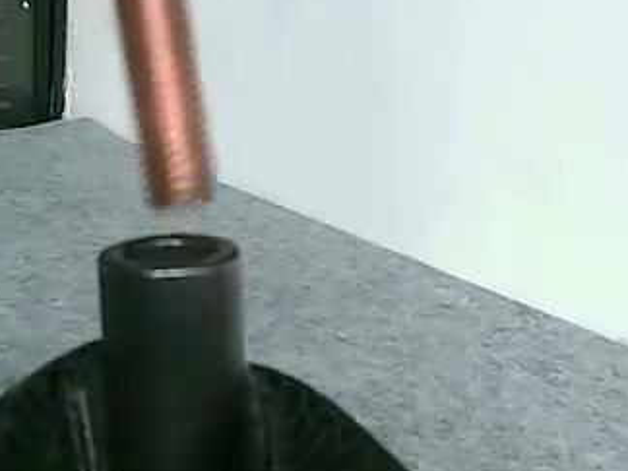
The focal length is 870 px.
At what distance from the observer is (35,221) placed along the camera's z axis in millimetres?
559

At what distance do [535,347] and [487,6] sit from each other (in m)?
0.190

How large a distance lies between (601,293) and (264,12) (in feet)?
0.935

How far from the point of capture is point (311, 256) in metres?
0.554

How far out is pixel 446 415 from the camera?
0.410 meters

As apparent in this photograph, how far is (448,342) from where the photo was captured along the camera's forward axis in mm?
475

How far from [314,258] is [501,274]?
11.2 cm

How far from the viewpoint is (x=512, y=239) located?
1.723ft

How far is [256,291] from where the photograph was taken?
0.502 m

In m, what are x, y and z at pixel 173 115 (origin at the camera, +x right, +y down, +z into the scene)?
(-0.019, -0.016, 0.117)

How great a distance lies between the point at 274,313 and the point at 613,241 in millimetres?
185

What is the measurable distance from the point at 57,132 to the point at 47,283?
297 mm

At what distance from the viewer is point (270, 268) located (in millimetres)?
532

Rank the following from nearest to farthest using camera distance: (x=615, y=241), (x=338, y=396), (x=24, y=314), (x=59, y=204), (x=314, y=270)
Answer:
(x=338, y=396), (x=24, y=314), (x=615, y=241), (x=314, y=270), (x=59, y=204)

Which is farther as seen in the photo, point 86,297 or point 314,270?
point 314,270

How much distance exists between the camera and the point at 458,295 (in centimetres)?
53.0

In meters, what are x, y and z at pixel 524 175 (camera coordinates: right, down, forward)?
(0.119, -0.034, 0.511)

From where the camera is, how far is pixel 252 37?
2.012ft

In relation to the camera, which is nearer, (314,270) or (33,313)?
(33,313)

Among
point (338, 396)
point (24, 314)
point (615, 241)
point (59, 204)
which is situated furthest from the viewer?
point (59, 204)

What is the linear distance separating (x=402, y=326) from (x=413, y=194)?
107 mm

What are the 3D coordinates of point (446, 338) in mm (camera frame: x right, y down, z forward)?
(70, 55, 479)

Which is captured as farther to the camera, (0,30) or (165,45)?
(0,30)
